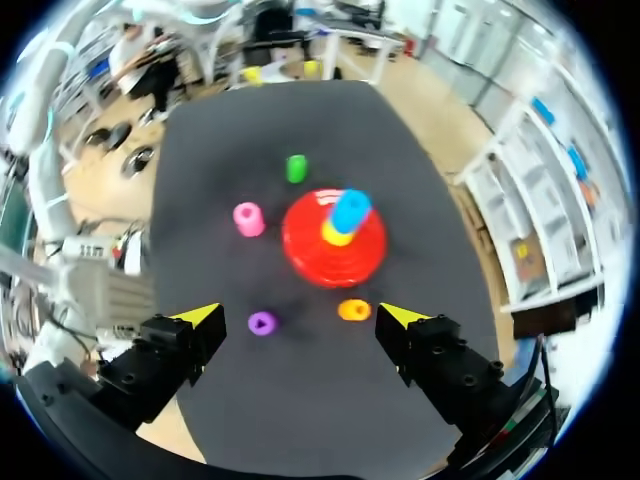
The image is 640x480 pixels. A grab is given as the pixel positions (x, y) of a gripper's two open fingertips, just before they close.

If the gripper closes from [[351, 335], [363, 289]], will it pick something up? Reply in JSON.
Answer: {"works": true}

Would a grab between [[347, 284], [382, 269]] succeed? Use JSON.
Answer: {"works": false, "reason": "misses"}

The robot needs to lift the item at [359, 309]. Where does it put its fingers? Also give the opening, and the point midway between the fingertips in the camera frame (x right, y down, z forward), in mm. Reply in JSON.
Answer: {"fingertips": [[351, 293], [352, 326]], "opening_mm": 51, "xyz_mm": [65, 114, 297]}

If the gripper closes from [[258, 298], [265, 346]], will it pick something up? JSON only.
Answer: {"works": true}

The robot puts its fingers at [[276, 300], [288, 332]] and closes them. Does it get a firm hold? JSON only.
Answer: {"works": false, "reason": "slips"}

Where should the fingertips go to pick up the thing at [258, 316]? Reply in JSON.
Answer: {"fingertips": [[258, 306], [270, 338]]}

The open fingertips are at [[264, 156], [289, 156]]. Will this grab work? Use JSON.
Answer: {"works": false, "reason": "misses"}

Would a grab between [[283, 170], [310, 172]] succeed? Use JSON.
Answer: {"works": true}

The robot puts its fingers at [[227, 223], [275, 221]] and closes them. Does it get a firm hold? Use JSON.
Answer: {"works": true}

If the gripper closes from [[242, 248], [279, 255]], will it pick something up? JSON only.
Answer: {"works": false, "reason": "misses"}

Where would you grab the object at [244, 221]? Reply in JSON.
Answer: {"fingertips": [[233, 229], [267, 215]]}

